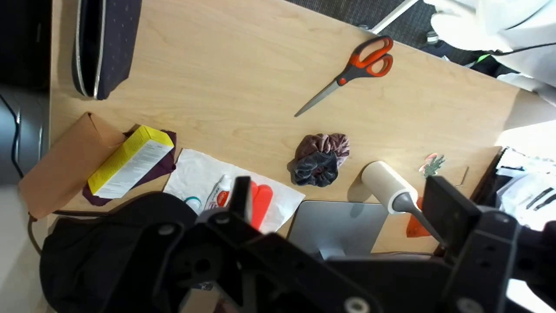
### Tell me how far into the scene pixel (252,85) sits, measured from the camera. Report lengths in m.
0.527

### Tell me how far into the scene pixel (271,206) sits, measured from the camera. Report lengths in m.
0.661

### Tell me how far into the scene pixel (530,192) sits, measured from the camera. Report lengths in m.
0.821

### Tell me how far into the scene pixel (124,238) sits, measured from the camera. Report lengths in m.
0.530

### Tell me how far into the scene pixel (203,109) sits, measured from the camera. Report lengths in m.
0.525

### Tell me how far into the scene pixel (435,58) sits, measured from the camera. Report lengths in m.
0.604

